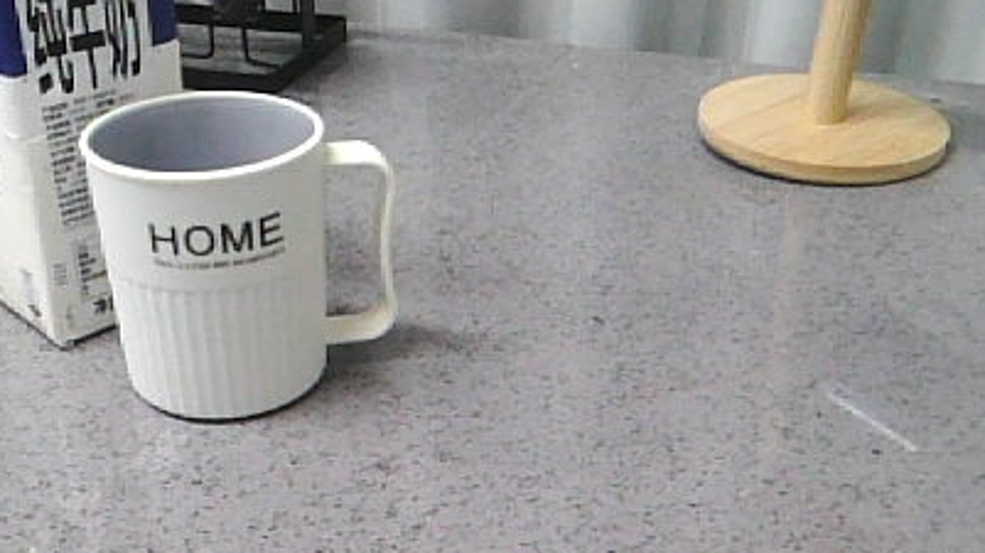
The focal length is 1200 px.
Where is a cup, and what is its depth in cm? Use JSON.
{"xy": [210, 180], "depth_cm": 35.3}
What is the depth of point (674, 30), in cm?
76.7
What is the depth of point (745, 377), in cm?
43.3
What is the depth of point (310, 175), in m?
0.377
